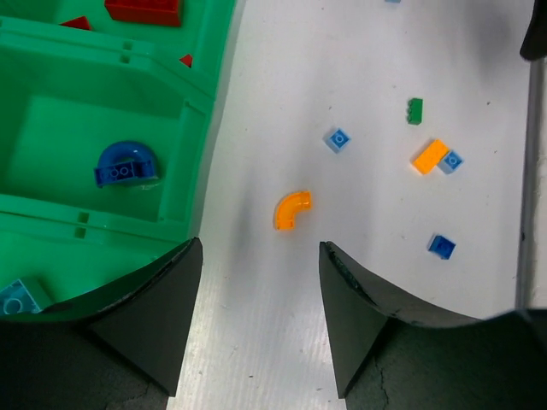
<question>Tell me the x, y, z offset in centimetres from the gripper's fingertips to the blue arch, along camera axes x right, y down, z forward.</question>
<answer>(-11.5, -5.3, 12.5)</answer>
